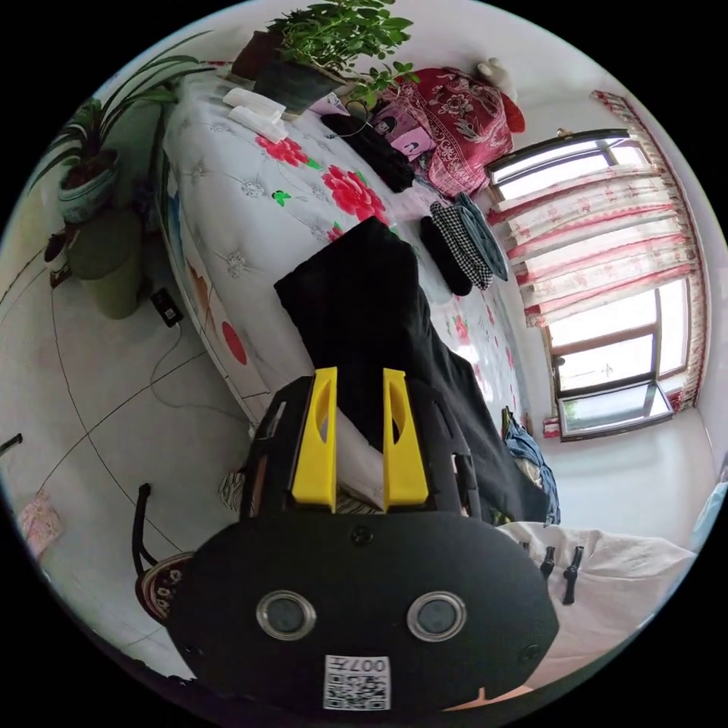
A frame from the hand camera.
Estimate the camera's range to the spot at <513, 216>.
About 4.8 feet.

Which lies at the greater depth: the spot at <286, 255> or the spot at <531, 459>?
The spot at <531, 459>.

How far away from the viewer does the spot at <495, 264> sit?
About 2.1 feet.

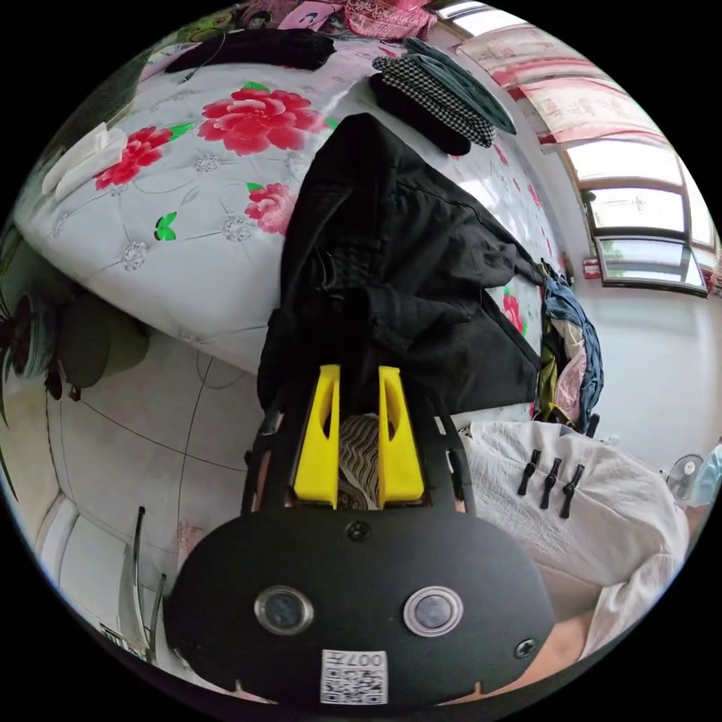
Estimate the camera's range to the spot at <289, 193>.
About 0.8 feet.

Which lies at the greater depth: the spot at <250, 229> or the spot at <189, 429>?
The spot at <189, 429>.

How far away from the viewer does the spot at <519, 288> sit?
About 2.2 feet.

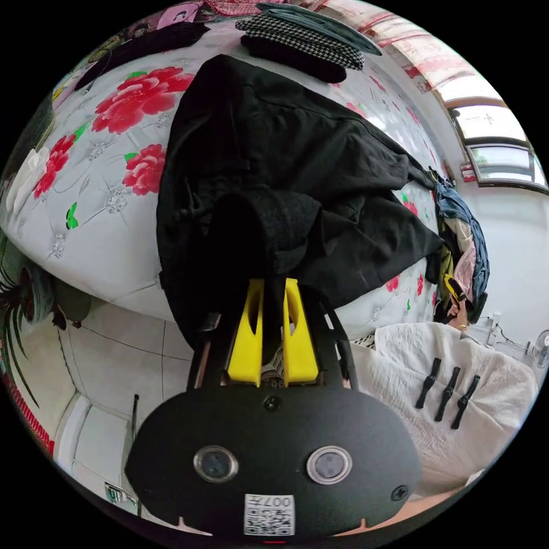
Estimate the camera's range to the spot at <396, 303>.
About 1.4 feet.

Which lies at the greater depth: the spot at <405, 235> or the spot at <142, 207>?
The spot at <405, 235>.

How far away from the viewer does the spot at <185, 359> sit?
About 3.5 feet.

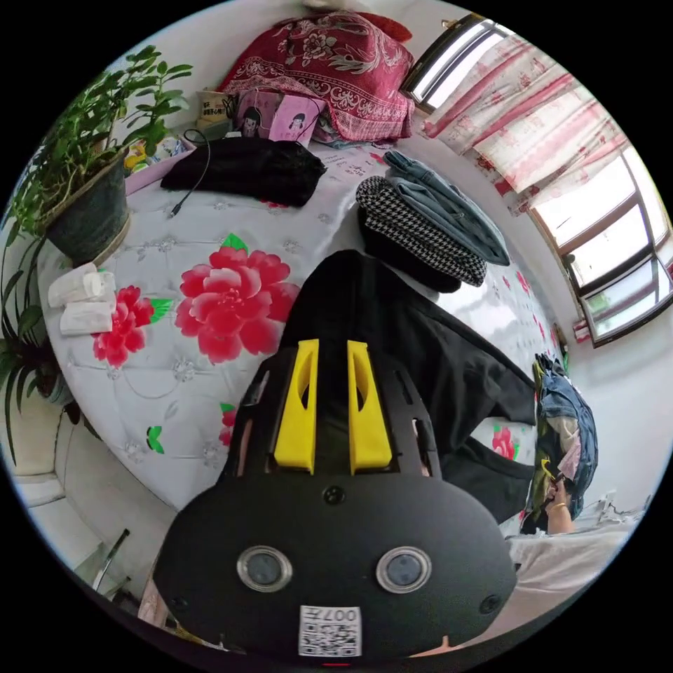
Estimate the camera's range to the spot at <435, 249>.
About 1.3 feet.

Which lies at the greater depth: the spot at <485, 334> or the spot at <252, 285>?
The spot at <485, 334>.

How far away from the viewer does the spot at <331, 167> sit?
About 2.0 feet.

